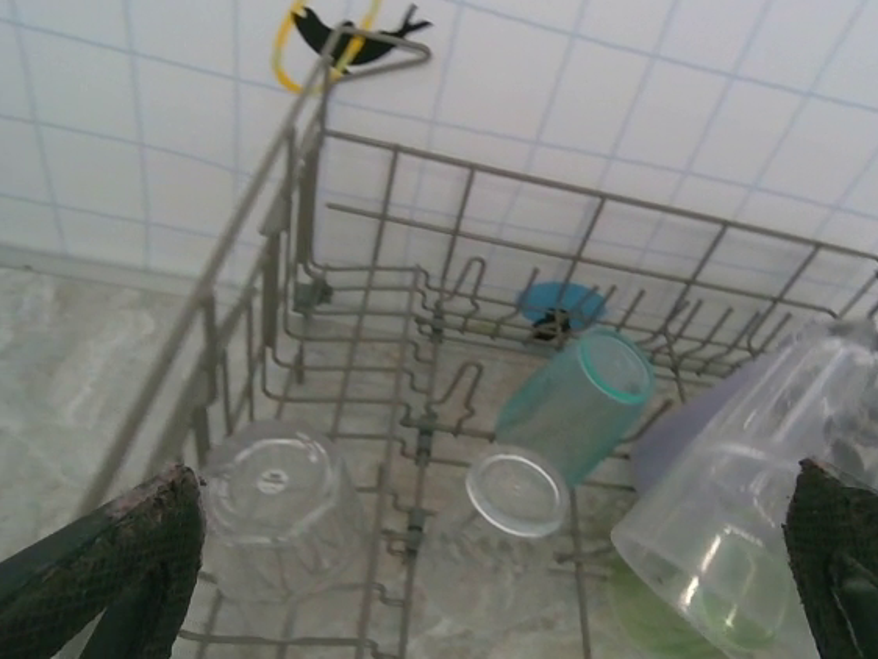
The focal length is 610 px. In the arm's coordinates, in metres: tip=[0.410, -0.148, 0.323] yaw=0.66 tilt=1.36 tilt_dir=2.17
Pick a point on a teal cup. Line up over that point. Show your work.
Teal cup: pixel (577, 402)
Going straight down, the gripper lands: below the image
Gap right in the image: about 0.103 m
Gap up in the image: about 0.191 m
Image right, in the arm's axes = (cos(yaw), sin(yaw)) = (cos(0.66), sin(0.66)) = (0.790, 0.613)
Image up, in the arm's axes = (-sin(yaw), cos(yaw)) = (-0.613, 0.790)
Move = gap right * image right + gap up * image up = 0.103 * (0.790, 0.613) + 0.191 * (-0.613, 0.790) = (-0.036, 0.214) m
New position = tip + move = (0.410, -0.148) + (-0.036, 0.214) = (0.374, 0.066) m
Distance to move = sqrt((-0.036)^2 + 0.214^2) = 0.217 m
Lined up to begin with (within 0.02 m)? 0.217 >= 0.02, so no
